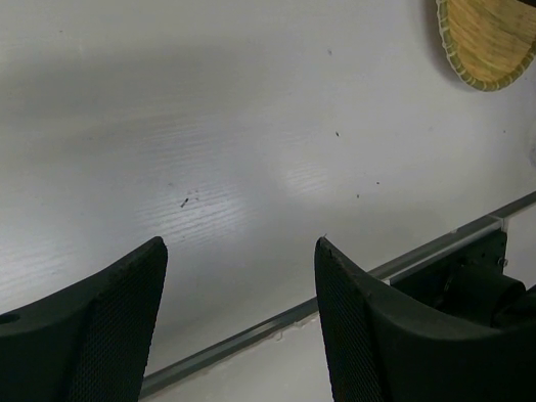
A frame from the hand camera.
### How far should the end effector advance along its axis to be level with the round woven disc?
26.6 centimeters

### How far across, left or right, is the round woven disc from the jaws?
22.3 centimeters right

